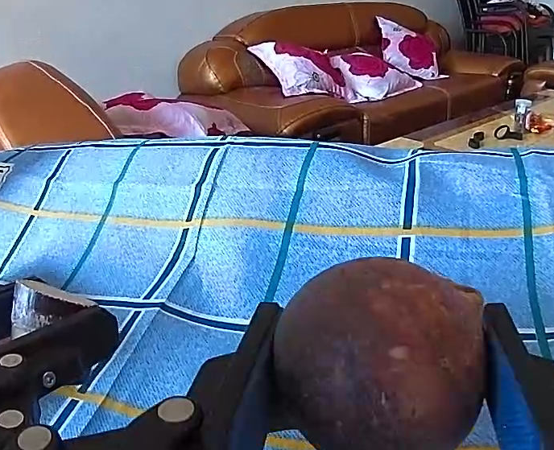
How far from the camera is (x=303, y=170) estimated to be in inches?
13.94

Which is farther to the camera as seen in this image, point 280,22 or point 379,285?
point 280,22

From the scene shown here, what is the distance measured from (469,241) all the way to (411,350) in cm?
22.8

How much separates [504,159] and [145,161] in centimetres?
28.1

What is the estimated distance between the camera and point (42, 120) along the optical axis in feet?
3.558

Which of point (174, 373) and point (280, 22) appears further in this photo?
point (280, 22)

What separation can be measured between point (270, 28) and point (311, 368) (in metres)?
2.668

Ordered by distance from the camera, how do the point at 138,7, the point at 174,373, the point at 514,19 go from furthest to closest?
the point at 514,19
the point at 138,7
the point at 174,373

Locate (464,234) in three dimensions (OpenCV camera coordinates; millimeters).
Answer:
(117, 7, 295)

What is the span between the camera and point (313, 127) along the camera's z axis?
1.988 metres

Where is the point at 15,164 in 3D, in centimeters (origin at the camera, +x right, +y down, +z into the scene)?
(-26.0, -5.2, 43.5)

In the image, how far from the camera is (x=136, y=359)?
0.257 m

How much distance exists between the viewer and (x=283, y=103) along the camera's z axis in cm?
204.6

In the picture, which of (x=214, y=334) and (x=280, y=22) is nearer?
(x=214, y=334)

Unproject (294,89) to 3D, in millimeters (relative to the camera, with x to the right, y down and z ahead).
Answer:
(67, -598, 2146)

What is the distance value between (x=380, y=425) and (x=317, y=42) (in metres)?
2.762

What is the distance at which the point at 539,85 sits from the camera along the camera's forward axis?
2.783m

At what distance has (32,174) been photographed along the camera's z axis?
421mm

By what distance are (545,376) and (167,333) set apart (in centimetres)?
23.1

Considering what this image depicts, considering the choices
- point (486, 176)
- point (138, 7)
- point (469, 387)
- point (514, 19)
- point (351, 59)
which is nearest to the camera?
point (469, 387)

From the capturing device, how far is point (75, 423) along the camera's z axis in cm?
21.5

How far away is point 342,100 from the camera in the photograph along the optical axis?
2147 mm

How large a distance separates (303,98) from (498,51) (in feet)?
6.901
